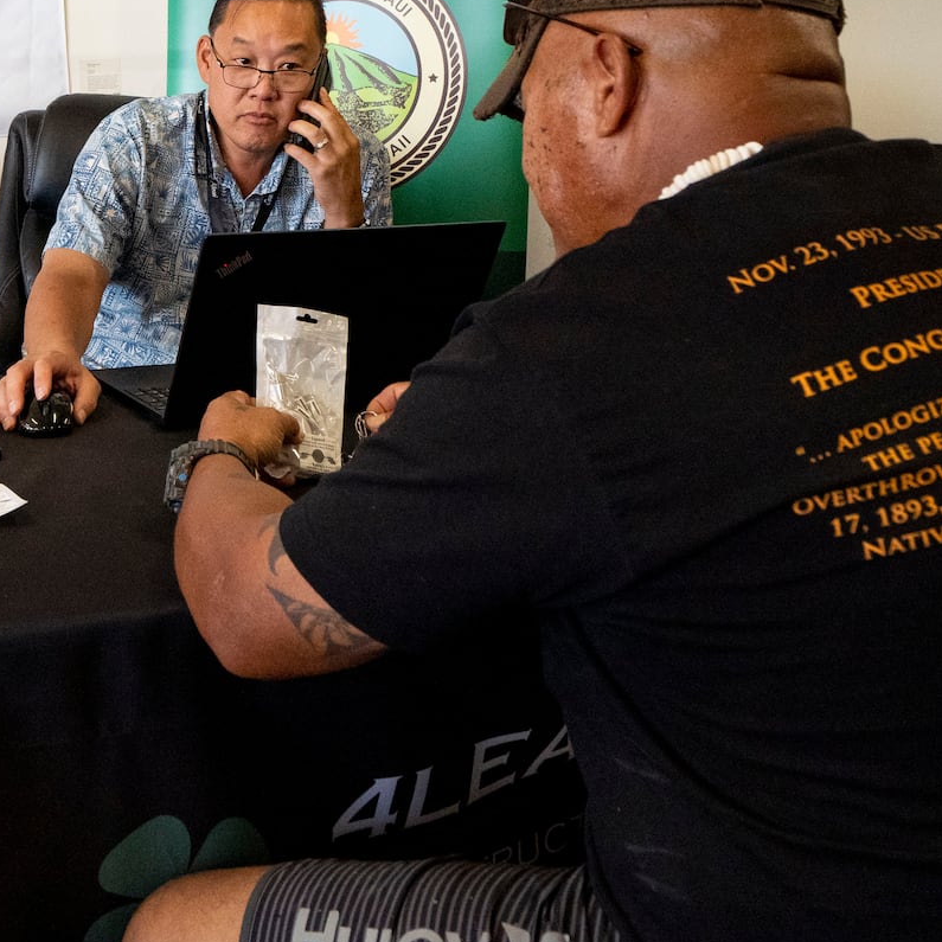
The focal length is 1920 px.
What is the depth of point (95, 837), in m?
1.434
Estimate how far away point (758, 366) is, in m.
1.167
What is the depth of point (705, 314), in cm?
118.6
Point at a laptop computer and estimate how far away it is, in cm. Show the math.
Position in the image: (314, 279)
Edges: (94, 373), (500, 244)
Span in pixels = sqrt((500 - 94)**2 + (373 - 244)**2) = 426 px
Real span ~ 40.6 cm
Distance = focal length * real span / span in pixels = 1920 * 40.6 / 426 = 183.0 cm
